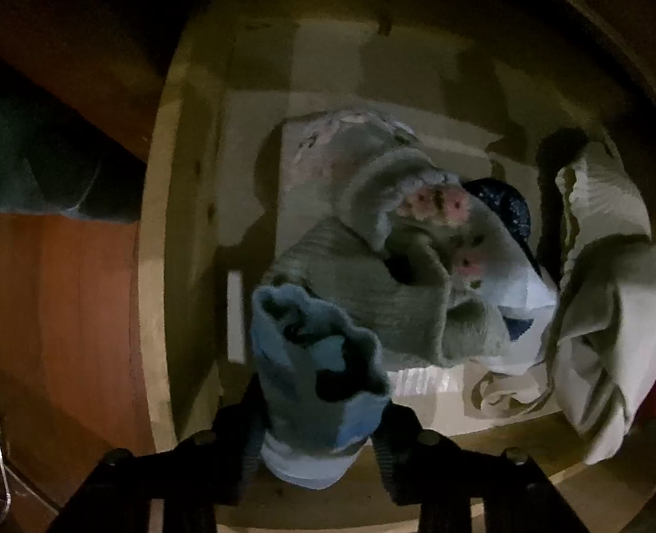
[INFO] closest to lens, the grey ribbed roll at (x=371, y=295) or the wooden drawer at (x=158, y=304): The wooden drawer
[INFO] depth at the blue rolled garment at (x=311, y=352): 90 millimeters
[INFO] the grey ribbed roll at (x=371, y=295)–the blue rolled garment at (x=311, y=352) distance: 33 millimeters
[INFO] pixel (x=499, y=108) camera distance: 166 millimeters
[INFO] d(the wooden drawer at (x=158, y=304), pixel (x=499, y=108)): 227 millimeters
[INFO] larger camera distance pixel (x=276, y=313) or pixel (x=273, y=97): Pixel (x=273, y=97)
[INFO] pixel (x=176, y=233) distance to camera: 90 millimeters
